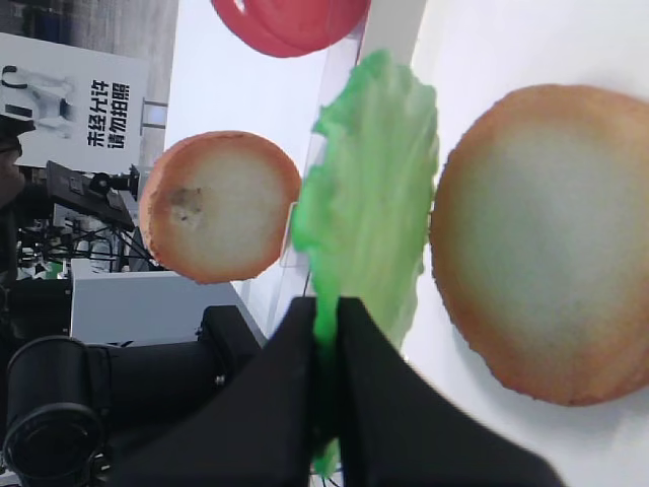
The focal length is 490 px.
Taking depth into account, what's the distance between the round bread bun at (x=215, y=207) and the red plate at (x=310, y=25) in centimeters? 11.0
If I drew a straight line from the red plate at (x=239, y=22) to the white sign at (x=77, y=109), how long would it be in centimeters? 230.4
